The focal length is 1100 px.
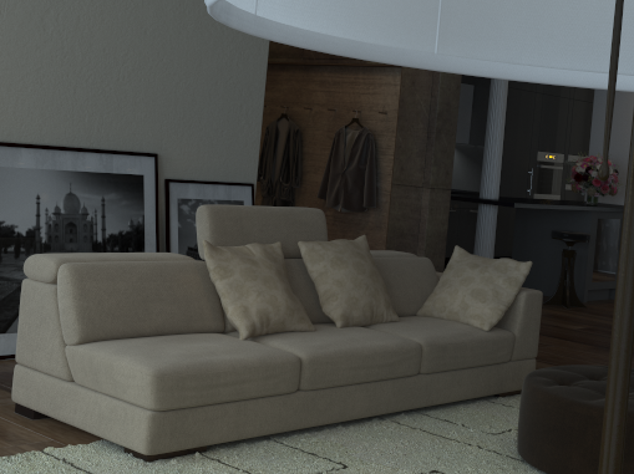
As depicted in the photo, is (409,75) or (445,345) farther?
(409,75)

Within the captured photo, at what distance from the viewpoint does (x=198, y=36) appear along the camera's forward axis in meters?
6.95

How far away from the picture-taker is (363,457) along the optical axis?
181 inches

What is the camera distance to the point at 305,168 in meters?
9.82

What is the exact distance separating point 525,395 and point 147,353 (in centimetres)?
157

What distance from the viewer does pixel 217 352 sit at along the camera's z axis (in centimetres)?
464

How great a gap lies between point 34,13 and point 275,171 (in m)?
4.10

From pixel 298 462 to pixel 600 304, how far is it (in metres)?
6.68

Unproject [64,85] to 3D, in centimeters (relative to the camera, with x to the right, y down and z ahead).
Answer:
(-141, -86, 636)

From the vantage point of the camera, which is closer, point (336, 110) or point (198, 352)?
point (198, 352)

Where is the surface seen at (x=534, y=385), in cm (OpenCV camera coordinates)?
(91, 62, 462)

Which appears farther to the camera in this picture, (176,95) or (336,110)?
(336,110)

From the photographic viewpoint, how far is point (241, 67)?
23.7 ft

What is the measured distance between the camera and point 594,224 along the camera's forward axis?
10520mm

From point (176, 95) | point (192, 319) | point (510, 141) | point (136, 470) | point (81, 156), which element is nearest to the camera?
point (136, 470)

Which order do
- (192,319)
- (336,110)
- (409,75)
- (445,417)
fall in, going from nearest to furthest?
1. (192,319)
2. (445,417)
3. (409,75)
4. (336,110)

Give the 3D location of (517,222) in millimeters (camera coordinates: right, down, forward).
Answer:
(2033, -147, 11095)

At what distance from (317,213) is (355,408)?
45.9 inches

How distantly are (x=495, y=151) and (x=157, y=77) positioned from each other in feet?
13.3

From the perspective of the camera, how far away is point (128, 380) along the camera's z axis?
437 cm

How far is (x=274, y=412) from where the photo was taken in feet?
15.5

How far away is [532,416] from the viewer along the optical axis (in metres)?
4.56

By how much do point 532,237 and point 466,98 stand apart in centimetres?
272
